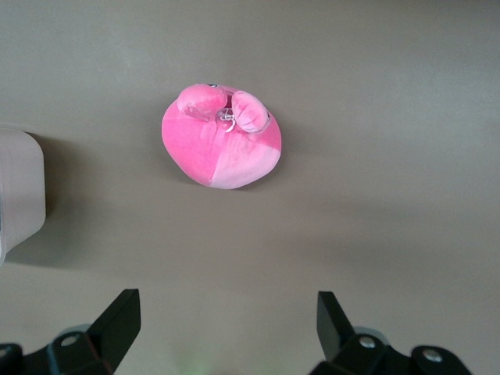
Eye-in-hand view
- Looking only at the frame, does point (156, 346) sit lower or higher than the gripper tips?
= Lower.
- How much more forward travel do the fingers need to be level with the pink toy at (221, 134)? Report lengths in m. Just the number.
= 0.235
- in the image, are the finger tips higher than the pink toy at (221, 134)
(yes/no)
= No.
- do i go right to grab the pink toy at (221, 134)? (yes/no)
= No.
